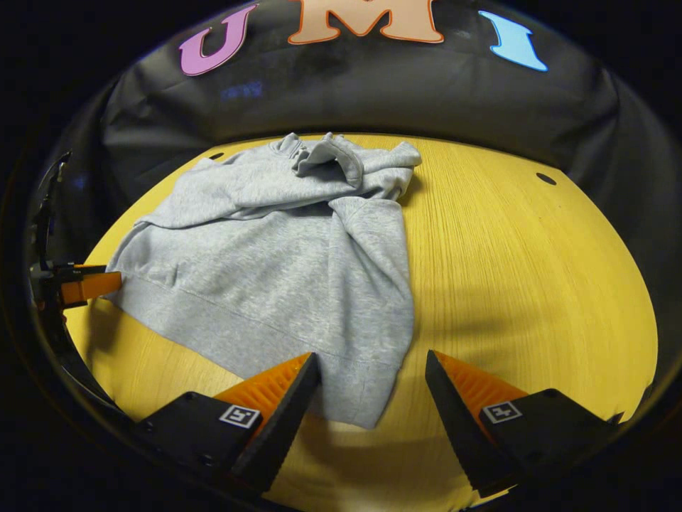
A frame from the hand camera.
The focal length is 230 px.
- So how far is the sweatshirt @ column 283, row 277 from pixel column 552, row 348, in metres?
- 0.256 m
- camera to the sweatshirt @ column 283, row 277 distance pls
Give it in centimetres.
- 19.7 cm
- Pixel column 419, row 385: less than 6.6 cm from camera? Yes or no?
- no
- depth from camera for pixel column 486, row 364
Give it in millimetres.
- 126 mm
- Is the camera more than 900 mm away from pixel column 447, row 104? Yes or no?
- no
